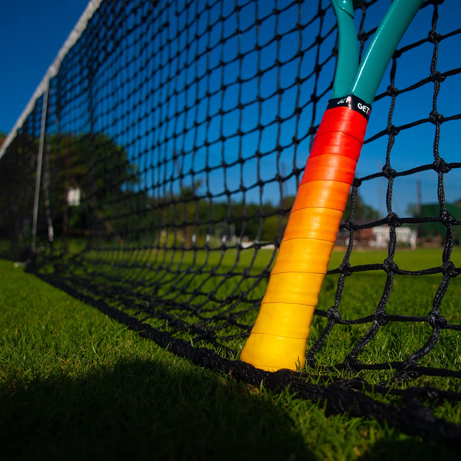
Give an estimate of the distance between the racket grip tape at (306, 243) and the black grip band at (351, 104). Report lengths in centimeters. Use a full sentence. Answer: The real-world distance between the racket grip tape at (306, 243) and the black grip band at (351, 104) is approximately 10.5 centimetres.
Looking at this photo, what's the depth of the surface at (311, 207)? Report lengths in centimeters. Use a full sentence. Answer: Relative to the camera, the surface at (311, 207) sits at a depth of 35.4 centimetres.
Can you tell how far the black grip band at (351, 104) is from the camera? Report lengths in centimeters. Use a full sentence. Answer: The black grip band at (351, 104) sits 36.4 centimetres from the camera.
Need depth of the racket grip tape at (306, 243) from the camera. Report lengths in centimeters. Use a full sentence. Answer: The racket grip tape at (306, 243) has a depth from the camera of 34.9 centimetres.
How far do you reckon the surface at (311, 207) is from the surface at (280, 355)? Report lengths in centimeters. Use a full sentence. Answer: A string stretched from the surface at (311, 207) to the surface at (280, 355) would measure 10.2 centimetres.
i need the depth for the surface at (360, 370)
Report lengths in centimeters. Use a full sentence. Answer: The estimated depth of the surface at (360, 370) from the camera is 34.3 centimetres.
